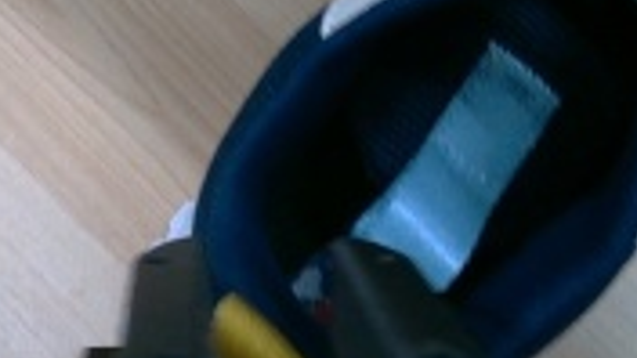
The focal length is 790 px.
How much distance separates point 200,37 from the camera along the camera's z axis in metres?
0.229

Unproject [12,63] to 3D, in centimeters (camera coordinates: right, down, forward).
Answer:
(-9.0, -3.4, 22.4)

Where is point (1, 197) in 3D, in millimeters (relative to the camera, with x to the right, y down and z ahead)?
(-92, 5, 217)

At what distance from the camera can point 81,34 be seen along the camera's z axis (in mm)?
227

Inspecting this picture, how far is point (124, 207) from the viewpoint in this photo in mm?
219

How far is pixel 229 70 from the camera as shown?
0.228 meters

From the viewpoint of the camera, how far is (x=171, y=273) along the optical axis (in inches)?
3.77

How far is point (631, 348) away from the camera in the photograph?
22.2 centimetres

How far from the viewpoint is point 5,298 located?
212mm

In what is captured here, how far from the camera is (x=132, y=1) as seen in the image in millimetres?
229

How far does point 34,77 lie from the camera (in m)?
0.224
